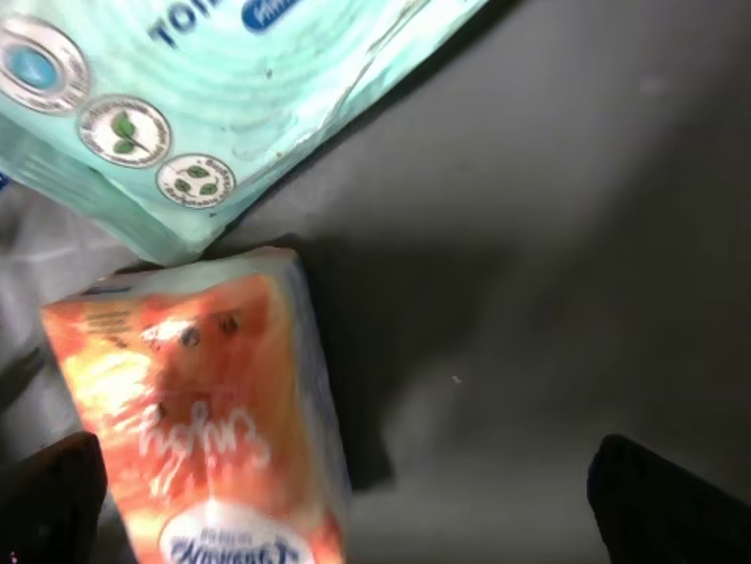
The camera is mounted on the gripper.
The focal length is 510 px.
**Question:** If this photo were rotated 360 degrees, which side would the orange packet located at column 185, row 343 be on, left or right?
**Answer:** left

**Question:** If the gripper is at the image centre, which way, right or left, must it move in the image to reach the orange packet located at column 185, row 343?
**Answer:** left

